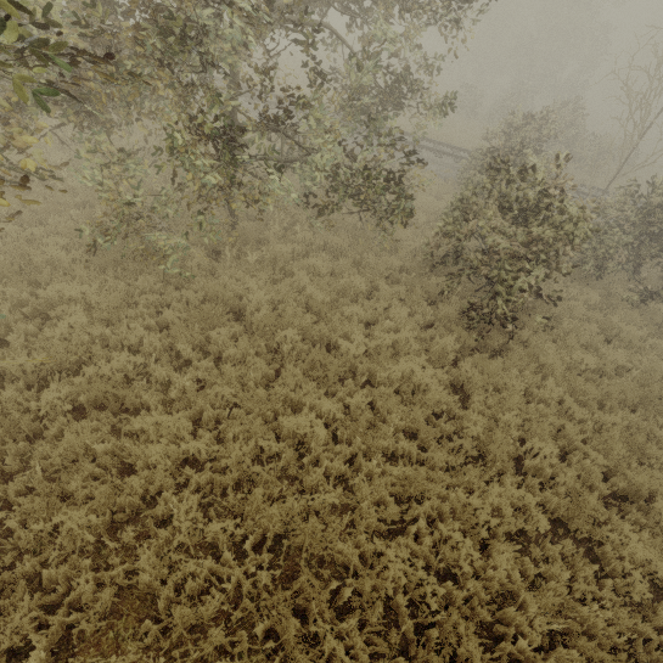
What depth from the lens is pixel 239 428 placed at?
5.90 m

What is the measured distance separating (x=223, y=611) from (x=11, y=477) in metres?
3.26

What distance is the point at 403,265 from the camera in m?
10.8

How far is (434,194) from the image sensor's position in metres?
15.3

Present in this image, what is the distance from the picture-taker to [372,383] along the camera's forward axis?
7587 millimetres

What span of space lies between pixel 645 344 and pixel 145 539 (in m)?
12.3

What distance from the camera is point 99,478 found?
17.5ft

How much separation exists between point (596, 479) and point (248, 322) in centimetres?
691

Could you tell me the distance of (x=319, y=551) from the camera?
510cm

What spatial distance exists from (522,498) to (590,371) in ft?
16.2

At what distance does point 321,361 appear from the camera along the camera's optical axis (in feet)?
23.4

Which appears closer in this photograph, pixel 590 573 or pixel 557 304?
pixel 590 573

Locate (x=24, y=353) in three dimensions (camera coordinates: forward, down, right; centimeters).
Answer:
(613, 35, -467)

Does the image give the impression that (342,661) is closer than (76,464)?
Yes

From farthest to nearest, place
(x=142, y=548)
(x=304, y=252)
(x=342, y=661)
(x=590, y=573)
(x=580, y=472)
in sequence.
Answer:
1. (x=304, y=252)
2. (x=580, y=472)
3. (x=590, y=573)
4. (x=142, y=548)
5. (x=342, y=661)

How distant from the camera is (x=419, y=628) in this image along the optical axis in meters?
4.63

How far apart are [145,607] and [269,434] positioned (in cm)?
255

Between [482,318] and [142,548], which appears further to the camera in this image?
[482,318]

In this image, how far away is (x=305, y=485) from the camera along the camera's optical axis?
5548mm

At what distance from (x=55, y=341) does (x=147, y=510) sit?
3.05 m

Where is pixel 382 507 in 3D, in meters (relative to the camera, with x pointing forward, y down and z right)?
(5.36, 2.49, 0.72)

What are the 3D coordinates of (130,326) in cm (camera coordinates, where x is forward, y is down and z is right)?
(716, -7, -360)

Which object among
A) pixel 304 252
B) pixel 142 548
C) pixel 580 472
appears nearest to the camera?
pixel 142 548
